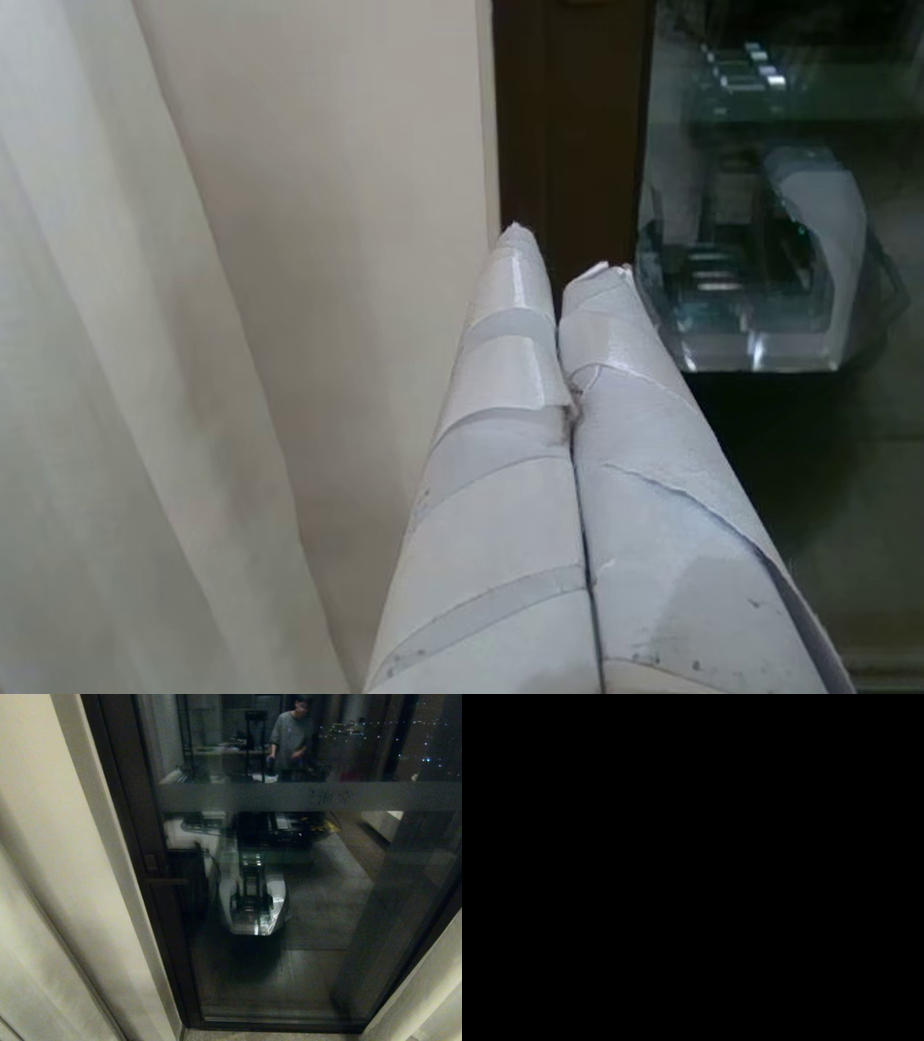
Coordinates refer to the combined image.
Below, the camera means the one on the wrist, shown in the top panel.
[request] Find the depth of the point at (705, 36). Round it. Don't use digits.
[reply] Sixty-two centimetres
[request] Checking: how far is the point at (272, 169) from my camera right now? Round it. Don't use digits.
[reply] Fifty-seven centimetres
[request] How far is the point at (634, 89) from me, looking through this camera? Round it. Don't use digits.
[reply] Sixty-two centimetres
